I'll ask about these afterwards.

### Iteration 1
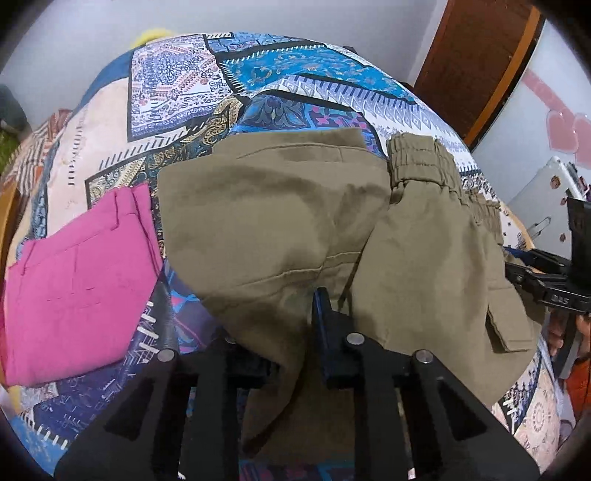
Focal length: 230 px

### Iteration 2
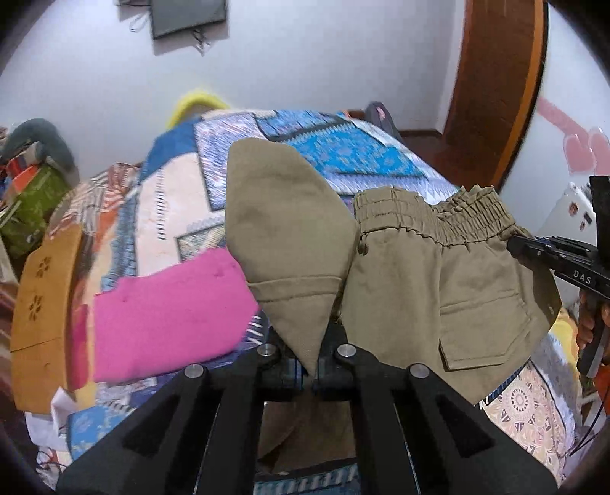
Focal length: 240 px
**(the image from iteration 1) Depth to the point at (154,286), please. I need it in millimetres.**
The camera is 127 mm from the point at (154,286).

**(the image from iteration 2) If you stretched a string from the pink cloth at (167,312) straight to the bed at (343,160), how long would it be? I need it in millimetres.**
381 mm or so.

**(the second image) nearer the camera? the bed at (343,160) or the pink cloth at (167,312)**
The pink cloth is in front.

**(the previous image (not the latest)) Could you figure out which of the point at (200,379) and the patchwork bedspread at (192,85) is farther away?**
The more distant is the patchwork bedspread at (192,85).

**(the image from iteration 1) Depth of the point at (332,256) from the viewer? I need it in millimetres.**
115 mm.

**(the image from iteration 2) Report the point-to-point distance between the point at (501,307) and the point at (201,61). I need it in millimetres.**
About 1473 mm, straight-line.

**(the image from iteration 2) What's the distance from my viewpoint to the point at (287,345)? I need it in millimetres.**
Estimated at 85 mm.

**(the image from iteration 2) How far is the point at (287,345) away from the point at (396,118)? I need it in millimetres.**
Estimated: 2106 mm.

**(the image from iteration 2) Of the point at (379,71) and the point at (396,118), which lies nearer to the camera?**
The point at (379,71) is nearer.

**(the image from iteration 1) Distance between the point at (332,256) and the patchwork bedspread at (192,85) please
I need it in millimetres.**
About 349 mm apart.

